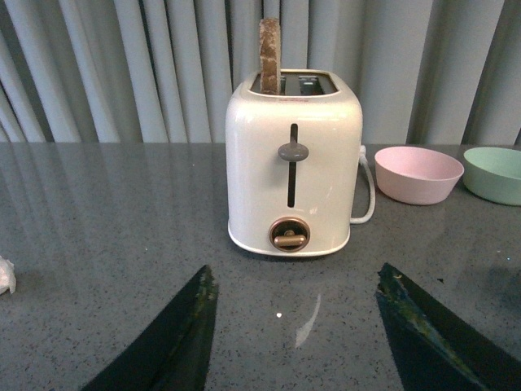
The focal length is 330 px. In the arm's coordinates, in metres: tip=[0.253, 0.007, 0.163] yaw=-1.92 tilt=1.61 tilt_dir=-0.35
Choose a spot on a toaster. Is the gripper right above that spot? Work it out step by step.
Toaster: pixel (293, 163)
Where the gripper would land: below the image
Gap right in the image ≈ 0.020 m
Gap up in the image ≈ 0.176 m
Image right, in the arm's axes = (cos(yaw), sin(yaw)) = (cos(-1.92), sin(-1.92)) = (-0.342, -0.940)
Image up, in the arm's axes = (-sin(yaw), cos(yaw)) = (0.940, -0.342)
Move = gap right * image right + gap up * image up = 0.020 * (-0.342, -0.940) + 0.176 * (0.940, -0.342) = (0.159, -0.079) m
Goal = tip + move = (0.253, 0.007) + (0.159, -0.079) = (0.412, -0.072) m
Distance to move = sqrt(0.159^2 + (-0.079)^2) = 0.178 m
Lined up (within 0.02 m)? 0.178 >= 0.02, so no
